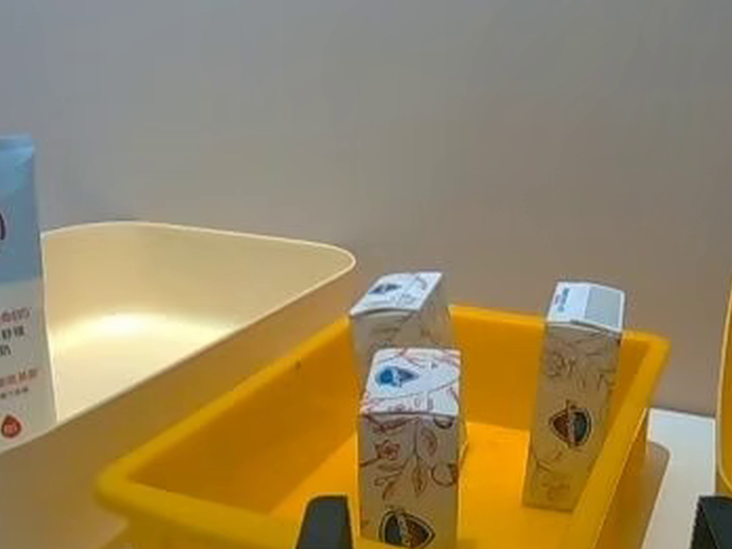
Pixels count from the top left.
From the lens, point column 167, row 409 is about 15 inches away.
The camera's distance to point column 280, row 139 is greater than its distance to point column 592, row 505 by 12 inches.
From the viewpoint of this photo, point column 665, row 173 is 19 inches away.
